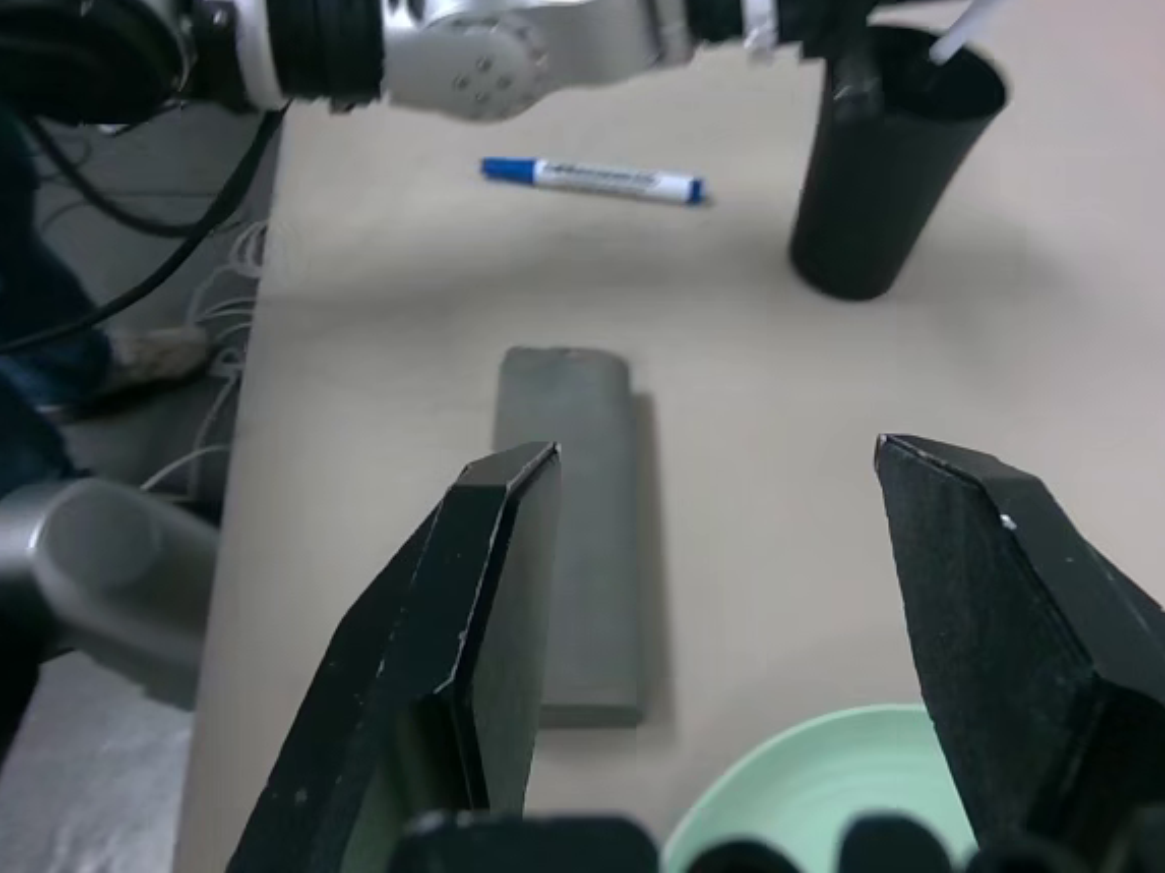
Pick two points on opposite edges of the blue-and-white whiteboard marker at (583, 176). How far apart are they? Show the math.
True size: about 11.7 cm
Edge pixels: (482, 165), (704, 191)
Size in pixels = sqrt((704 - 482)^2 + (191 - 165)^2) = 224 px
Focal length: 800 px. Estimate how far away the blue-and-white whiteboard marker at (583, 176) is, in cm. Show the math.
Distance from the camera = focal length * true size / size in pixels = 800 * 11.7 / 224 = 41.8 cm
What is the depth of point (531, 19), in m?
0.28
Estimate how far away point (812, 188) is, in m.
0.36
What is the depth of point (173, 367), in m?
1.00
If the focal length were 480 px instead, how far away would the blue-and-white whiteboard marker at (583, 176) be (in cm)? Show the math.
Distance from the camera = focal length * true size / size in pixels = 480 * 11.7 / 224 = 25.1 cm
